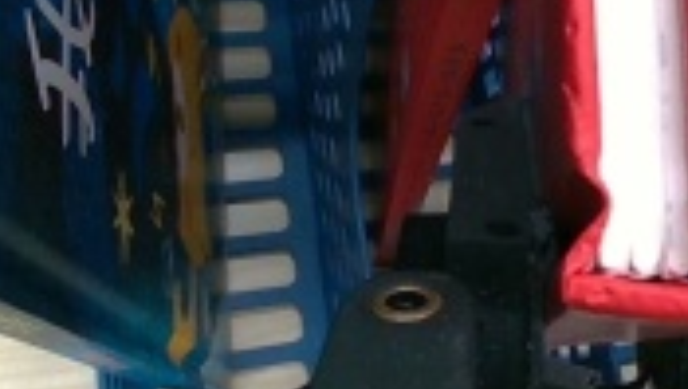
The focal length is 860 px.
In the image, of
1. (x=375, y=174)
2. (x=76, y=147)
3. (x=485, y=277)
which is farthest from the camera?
(x=375, y=174)

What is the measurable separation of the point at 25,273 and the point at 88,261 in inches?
1.23

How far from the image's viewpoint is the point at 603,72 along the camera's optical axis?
73mm

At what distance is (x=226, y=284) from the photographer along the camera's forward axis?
353 mm

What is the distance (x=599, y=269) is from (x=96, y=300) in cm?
10.5

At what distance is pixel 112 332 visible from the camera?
166 millimetres

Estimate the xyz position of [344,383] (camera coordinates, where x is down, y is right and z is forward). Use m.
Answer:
(0.014, 0.000, 0.067)

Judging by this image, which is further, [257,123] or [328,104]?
[257,123]

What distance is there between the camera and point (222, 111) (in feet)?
1.257

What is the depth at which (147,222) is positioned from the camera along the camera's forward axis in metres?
0.202

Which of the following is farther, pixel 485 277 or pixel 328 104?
pixel 328 104

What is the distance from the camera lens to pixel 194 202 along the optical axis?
0.271 metres

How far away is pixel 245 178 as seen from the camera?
38.4 cm

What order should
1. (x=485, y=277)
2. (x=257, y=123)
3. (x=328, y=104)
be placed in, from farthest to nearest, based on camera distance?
(x=257, y=123) → (x=328, y=104) → (x=485, y=277)

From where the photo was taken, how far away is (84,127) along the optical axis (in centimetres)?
15.2

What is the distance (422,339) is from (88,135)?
0.332 feet

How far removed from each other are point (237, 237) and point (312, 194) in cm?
3.6

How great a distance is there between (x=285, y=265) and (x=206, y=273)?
88mm

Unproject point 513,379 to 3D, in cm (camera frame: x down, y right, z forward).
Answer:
(1.7, 1.6, 7.9)

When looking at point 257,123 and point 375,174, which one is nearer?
point 375,174

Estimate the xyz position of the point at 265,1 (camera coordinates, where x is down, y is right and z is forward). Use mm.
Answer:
(-91, -35, 408)

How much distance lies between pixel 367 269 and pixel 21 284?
0.176 metres

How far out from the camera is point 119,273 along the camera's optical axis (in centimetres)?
17.3
